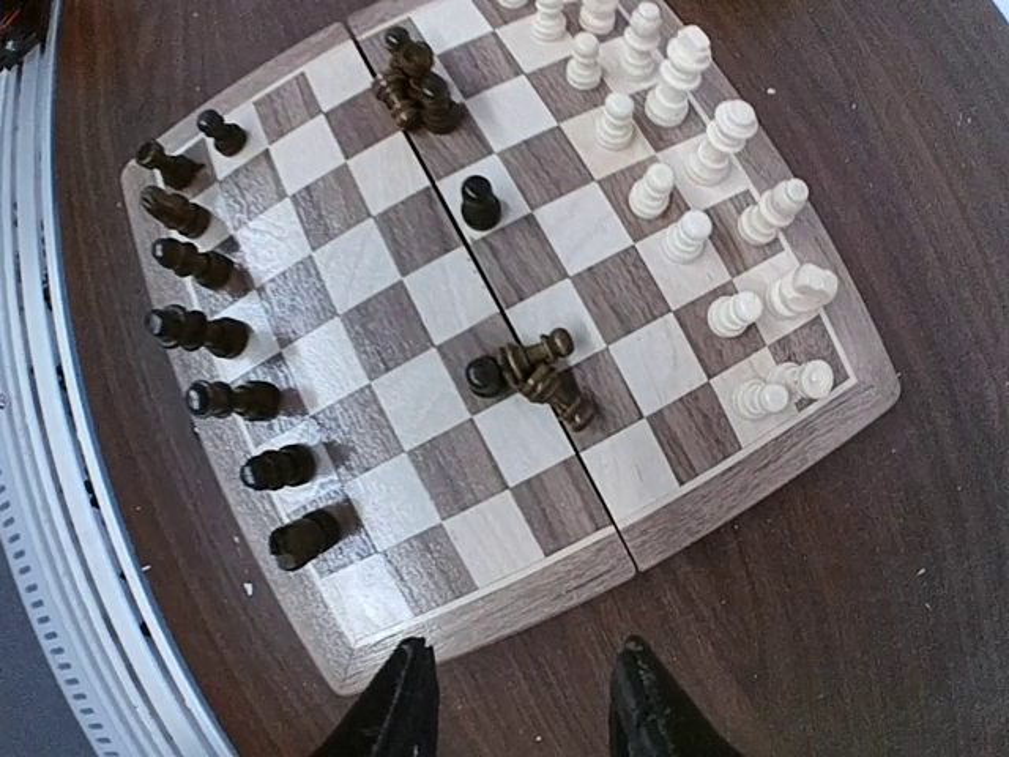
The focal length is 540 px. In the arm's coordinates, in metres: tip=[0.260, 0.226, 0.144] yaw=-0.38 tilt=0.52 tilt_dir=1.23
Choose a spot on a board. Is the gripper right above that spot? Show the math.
Board: at (489, 519)
Spot straight below the gripper: (526, 546)
Offset right in the picture ≈ -0.014 m
Offset up in the picture ≈ 0.011 m
Picture right, in the arm's axes = (cos(yaw), sin(yaw)) = (cos(-0.38), sin(-0.38)) = (0.929, -0.371)
Picture up, in the arm's axes = (-sin(yaw), cos(yaw)) = (0.371, 0.929)
Move = offset right · picture right + offset up · picture up = -0.014 · (0.929, -0.371) + 0.011 · (0.371, 0.929) = (-0.009, 0.015) m
Goal = tip + move = (0.260, 0.226) + (-0.009, 0.015) = (0.251, 0.241) m
Distance to move = √((-0.009)² + 0.015²) = 0.017 m
Lined up (within 0.02 m)? 0.017 < 0.02, so yes
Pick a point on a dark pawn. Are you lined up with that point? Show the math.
Dark pawn: at (254, 401)
Spot straight below the gripper: (526, 546)
Offset right in the picture ≈ -0.105 m
Offset up in the picture ≈ 0.056 m
Picture right, in the arm's axes = (cos(yaw), sin(yaw)) = (cos(-0.38), sin(-0.38)) = (0.929, -0.371)
Picture up, in the arm's axes = (-sin(yaw), cos(yaw)) = (0.371, 0.929)
Move = offset right · picture right + offset up · picture up = -0.105 · (0.929, -0.371) + 0.056 · (0.371, 0.929) = (-0.077, 0.091) m
Goal = tip + move = (0.260, 0.226) + (-0.077, 0.091) = (0.183, 0.317) m
Distance to move = √((-0.077)² + 0.091²) = 0.119 m
Lined up (within 0.02 m)? 0.119 ≥ 0.02, so no
